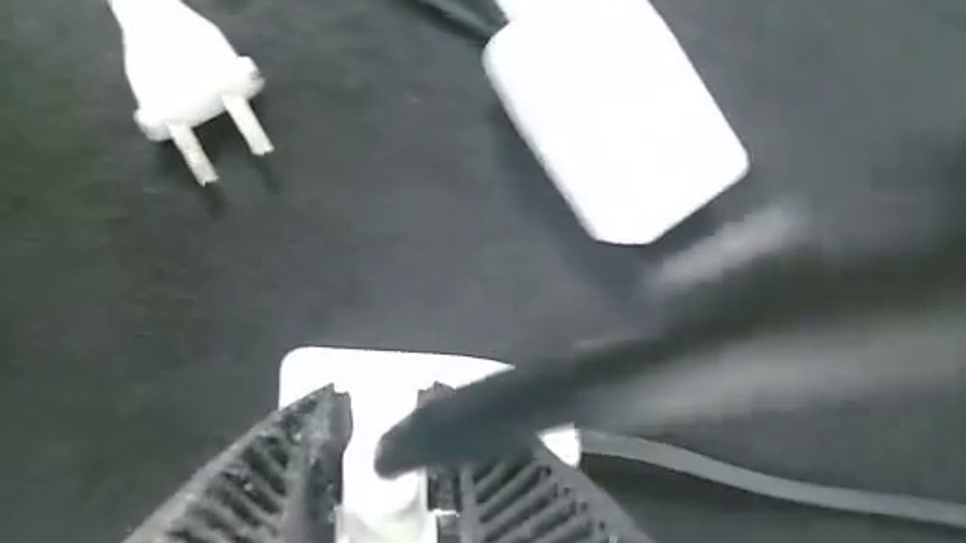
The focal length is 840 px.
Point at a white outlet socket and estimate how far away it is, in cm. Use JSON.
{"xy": [615, 106], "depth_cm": 16.3}
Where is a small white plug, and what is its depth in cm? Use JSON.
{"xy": [381, 518], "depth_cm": 11.8}
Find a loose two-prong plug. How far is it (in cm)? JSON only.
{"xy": [178, 61], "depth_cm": 16.8}
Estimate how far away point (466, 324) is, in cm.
17.9
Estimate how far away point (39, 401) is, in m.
0.171
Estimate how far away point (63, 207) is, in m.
0.176
